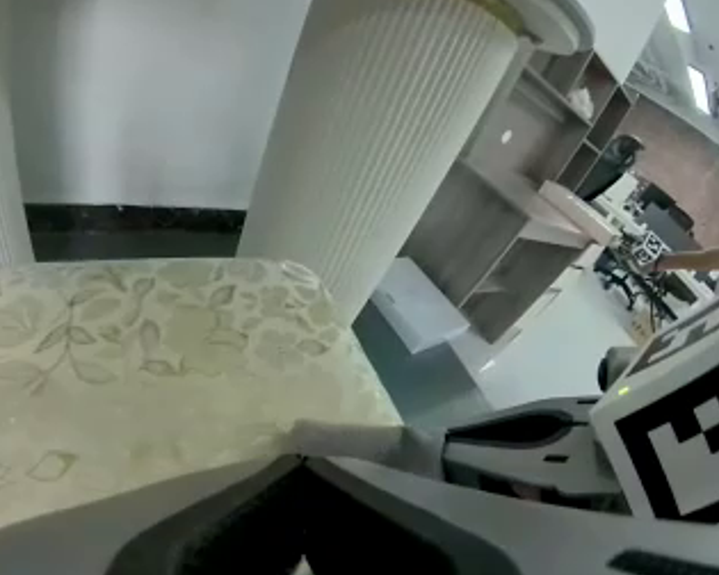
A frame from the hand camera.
<question>How far into the scene is the spot at <30, 416>, counting from the camera?</question>
<answer>roughly 12.2 cm</answer>
<question>Which would the camera see as farther away: the spot at <101, 236> or the spot at <359, 471>?</question>
<answer>the spot at <101, 236></answer>
<question>What's the depth of the spot at <478, 3> in this frame?</question>
<answer>roughly 30.8 cm</answer>
<question>The spot at <144, 320> is how far from the camera?</question>
<answer>roughly 19.7 cm</answer>
<question>please estimate depth for the spot at <453, 304></question>
<answer>roughly 116.4 cm</answer>
